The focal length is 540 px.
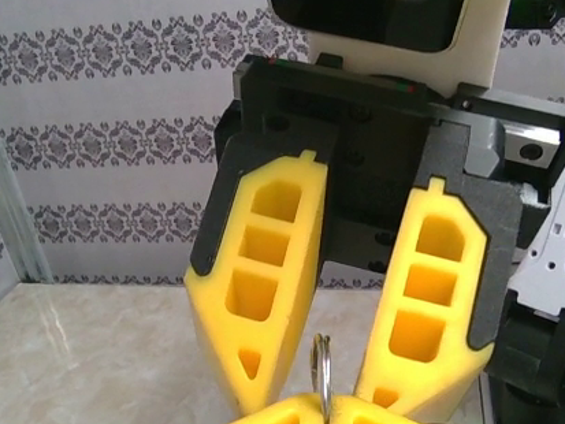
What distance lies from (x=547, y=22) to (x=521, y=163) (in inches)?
4.60

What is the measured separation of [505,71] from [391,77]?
56.4 centimetres

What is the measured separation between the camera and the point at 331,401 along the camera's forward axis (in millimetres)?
86

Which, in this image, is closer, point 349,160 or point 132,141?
point 349,160

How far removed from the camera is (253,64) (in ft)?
0.49

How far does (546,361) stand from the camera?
0.39m

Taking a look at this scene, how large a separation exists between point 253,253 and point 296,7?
0.189 feet

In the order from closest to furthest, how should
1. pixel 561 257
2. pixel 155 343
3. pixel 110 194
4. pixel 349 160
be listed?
pixel 349 160
pixel 561 257
pixel 155 343
pixel 110 194

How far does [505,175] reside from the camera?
15.3 cm

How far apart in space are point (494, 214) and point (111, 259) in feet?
2.87

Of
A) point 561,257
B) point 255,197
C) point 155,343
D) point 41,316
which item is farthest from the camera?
point 41,316

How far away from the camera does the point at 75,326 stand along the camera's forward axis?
0.76m

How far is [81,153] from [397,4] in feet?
2.66

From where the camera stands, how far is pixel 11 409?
24.55 inches

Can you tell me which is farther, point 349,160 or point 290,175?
point 349,160

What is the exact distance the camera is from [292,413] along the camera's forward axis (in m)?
0.08

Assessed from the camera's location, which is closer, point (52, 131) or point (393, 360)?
point (393, 360)

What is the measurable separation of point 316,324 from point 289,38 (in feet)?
1.20

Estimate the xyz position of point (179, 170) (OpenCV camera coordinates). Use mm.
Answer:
(-151, -62, 818)

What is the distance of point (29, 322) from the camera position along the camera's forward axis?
789 millimetres

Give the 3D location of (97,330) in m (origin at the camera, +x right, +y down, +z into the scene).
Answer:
(-0.250, 0.161, 0.745)

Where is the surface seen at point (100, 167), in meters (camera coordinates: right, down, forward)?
(-0.279, -0.068, 0.852)

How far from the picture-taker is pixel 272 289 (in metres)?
0.12
